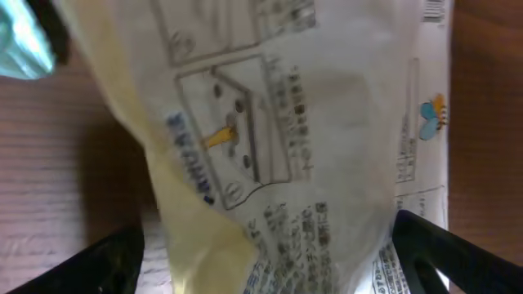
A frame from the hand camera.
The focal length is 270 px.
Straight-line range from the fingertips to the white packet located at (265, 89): 6 cm.
